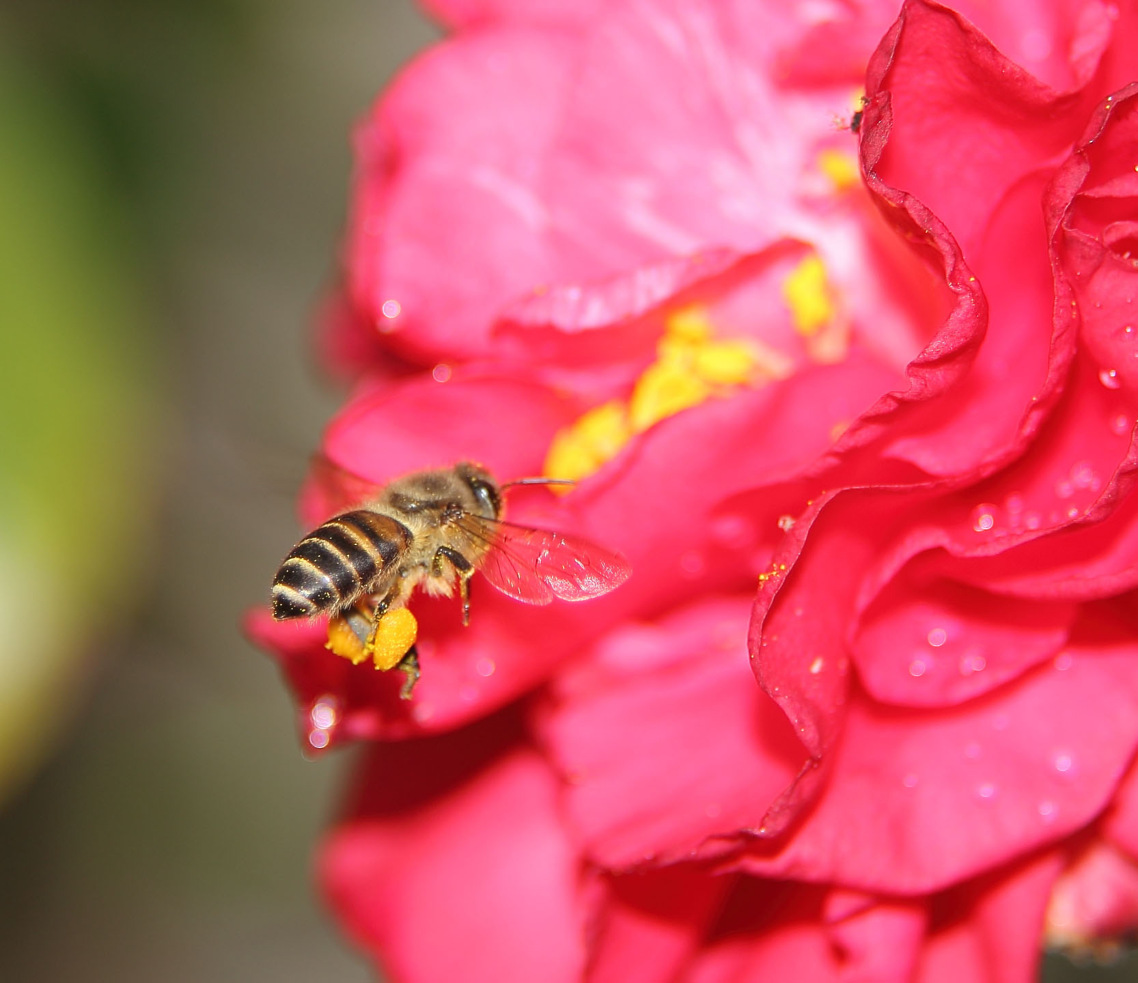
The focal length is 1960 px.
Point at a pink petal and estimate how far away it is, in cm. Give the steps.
Position in the image: (455, 189)
Edges: (408, 355), (503, 27)
Apparent size = √((503 − 408)² + (355 − 27)²) = 341 px
Physical size ≈ 1.8 cm
Depth = focal length × physical size / apparent size = 1960 × 1.8 / 341 = 10.3 cm
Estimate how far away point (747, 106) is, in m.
0.098
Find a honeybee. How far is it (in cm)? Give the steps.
Position in the image: (432, 561)
Edges: (274, 588), (619, 554)
Apparent size = √((619 − 274)² + (588 − 554)²) = 347 px
Physical size ≈ 1.6 cm
Depth = focal length × physical size / apparent size = 1960 × 1.6 / 347 = 9.0 cm
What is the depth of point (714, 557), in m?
0.093
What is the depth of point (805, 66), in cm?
9.4
